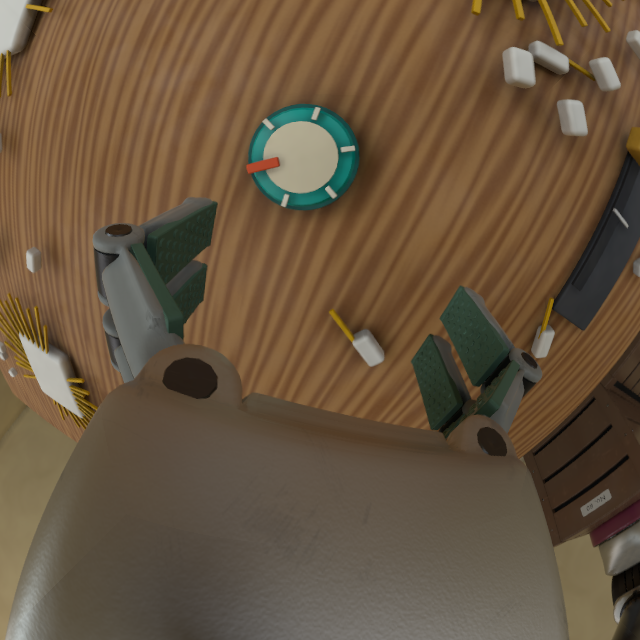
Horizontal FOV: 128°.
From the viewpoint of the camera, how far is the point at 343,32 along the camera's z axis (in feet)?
0.389

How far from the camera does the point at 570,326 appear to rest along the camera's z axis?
21.2 cm

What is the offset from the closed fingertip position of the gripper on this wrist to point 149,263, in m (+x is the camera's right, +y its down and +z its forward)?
(-0.044, 0.000, -0.070)

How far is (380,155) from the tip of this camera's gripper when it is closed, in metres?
0.108

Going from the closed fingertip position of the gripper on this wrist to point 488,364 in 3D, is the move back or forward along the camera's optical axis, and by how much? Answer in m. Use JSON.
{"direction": "back", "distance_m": 0.037}

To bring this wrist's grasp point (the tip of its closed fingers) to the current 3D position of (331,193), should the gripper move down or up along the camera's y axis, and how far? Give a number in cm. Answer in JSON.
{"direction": "up", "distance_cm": 6.1}

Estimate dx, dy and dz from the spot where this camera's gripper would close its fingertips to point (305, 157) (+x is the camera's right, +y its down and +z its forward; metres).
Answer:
(-0.012, -0.079, 0.017)

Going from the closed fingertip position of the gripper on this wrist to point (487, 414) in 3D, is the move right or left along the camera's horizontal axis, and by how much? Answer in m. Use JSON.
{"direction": "right", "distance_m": 0.038}

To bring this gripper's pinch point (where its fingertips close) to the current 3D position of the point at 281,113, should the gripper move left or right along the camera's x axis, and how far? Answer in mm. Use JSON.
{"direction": "left", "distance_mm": 26}

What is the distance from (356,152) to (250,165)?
0.206ft

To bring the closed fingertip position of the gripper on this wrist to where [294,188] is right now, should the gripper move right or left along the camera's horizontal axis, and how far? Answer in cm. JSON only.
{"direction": "left", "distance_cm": 1.9}

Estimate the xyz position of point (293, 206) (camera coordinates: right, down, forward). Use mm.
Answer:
(-17, -71, 171)

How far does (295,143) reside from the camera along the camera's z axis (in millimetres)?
141

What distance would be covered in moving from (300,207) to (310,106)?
0.065 meters

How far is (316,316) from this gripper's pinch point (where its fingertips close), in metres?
0.109

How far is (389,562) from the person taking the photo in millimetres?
24

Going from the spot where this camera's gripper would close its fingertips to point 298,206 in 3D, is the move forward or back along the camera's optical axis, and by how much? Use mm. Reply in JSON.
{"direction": "forward", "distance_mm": 42}

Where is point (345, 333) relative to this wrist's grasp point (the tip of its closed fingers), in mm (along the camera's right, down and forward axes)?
(17, 24, 101)

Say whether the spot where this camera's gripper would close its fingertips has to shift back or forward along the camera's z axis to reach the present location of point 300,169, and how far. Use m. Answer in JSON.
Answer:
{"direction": "forward", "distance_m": 0.021}

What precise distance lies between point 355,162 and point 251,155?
64 mm
